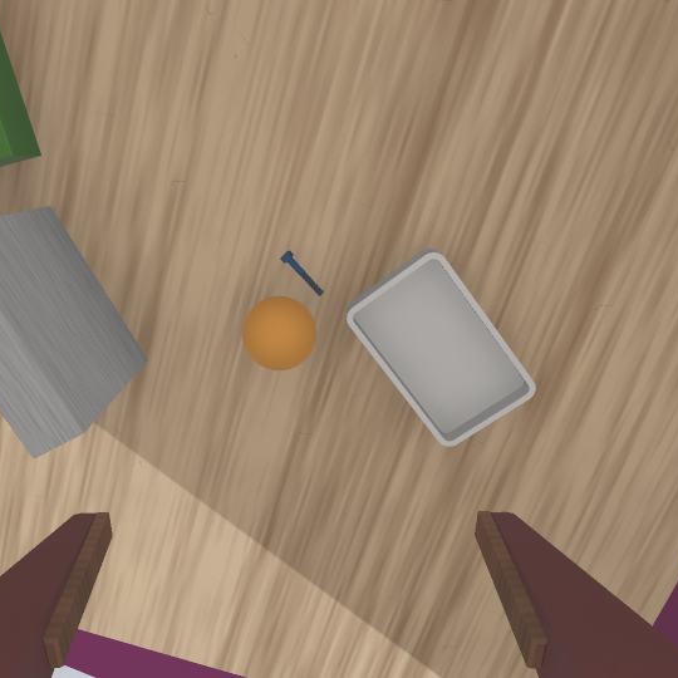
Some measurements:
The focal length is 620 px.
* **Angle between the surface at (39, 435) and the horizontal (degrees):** 0
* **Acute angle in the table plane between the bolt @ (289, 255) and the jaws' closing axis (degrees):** 47
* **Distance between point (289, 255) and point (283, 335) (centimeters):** 3.7
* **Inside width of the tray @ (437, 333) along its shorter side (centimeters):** 4.1
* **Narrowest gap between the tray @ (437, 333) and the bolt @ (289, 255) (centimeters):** 1.2
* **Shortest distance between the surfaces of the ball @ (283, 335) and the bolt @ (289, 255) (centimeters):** 0.8
